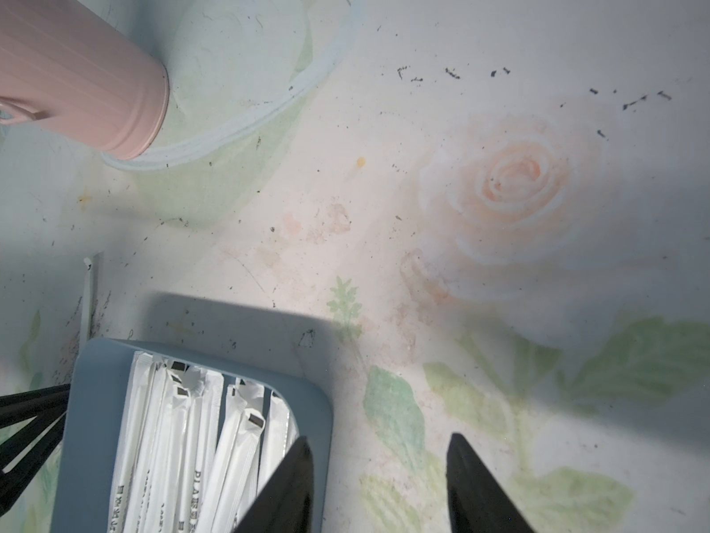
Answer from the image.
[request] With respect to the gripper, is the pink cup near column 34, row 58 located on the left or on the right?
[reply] left
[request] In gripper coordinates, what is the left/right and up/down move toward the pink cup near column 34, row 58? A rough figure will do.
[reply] 22 cm left, 12 cm up
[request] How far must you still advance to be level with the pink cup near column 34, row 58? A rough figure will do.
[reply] 17 cm
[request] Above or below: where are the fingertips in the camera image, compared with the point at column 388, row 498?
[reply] above
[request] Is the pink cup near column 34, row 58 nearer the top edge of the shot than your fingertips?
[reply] yes
